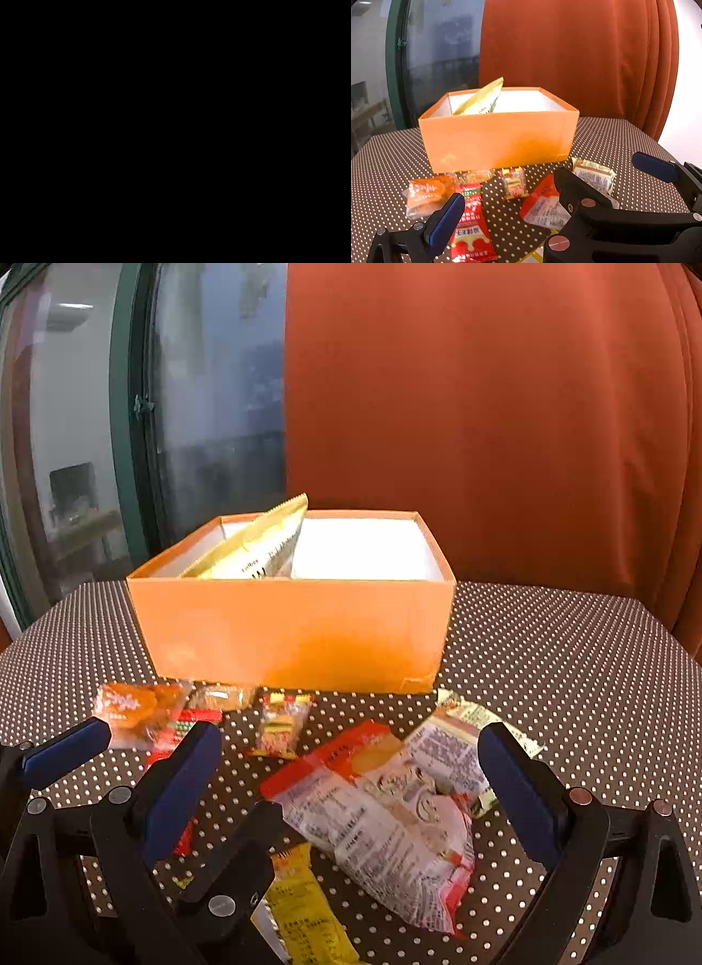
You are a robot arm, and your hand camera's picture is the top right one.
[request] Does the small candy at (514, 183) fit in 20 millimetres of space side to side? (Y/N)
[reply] N
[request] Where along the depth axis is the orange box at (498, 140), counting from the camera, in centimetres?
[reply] 24.0 centimetres
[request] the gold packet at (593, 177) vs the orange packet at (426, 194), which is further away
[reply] the gold packet
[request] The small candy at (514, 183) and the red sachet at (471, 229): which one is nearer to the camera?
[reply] the red sachet
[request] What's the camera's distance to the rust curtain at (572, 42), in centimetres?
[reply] 38.2 centimetres
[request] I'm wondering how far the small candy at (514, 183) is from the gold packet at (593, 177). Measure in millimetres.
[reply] 132 millimetres
